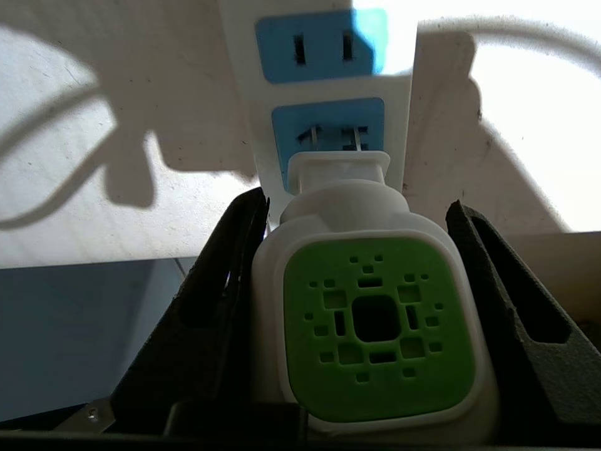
Operator: Estimate depth: the spot at [486, 84].
Robot: 5.7 inches.
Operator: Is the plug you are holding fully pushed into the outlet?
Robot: No, its metal prongs are still showing outside the outlet.
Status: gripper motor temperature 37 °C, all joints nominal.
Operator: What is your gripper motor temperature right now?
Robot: 37 °C
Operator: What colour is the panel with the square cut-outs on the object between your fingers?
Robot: The panel is green.
Operator: nearer the camera? the spot at [163, 349] or the power strip at [323, 76]
Robot: The spot at [163, 349].
Operator: How much distance lies between the spot at [391, 285] and the spot at [554, 168], point to point?
Robot: 5.5 inches.
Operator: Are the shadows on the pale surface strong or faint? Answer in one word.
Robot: Strong
Operator: Find the distance between the power strip at [323, 76] and the spot at [163, 349].
Robot: 3.3 inches.
